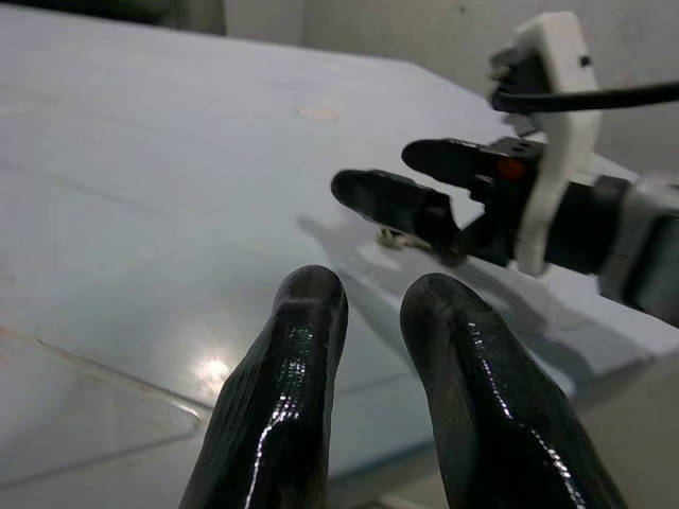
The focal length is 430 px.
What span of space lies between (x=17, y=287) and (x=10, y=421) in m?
0.075

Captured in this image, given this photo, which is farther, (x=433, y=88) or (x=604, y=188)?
(x=433, y=88)

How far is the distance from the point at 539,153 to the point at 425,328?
15.5 cm

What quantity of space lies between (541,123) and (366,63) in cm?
72.4

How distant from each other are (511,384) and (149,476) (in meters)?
0.134

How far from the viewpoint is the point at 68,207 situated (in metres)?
0.259

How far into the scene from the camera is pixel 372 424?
0.178m

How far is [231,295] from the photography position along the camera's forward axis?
22.5cm

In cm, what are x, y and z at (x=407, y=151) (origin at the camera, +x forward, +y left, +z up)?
(26.2, -3.9, 6.3)

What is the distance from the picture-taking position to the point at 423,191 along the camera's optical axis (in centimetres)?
23.9

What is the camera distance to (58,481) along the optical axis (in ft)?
0.455

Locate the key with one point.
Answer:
[399,239]

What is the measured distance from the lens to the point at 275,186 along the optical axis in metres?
0.333

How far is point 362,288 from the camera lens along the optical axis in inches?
9.78

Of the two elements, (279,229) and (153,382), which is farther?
(279,229)

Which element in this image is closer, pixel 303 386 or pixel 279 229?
pixel 303 386

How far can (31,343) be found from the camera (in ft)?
0.586

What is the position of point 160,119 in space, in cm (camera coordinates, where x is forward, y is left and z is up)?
(40.3, 17.2, 12.8)
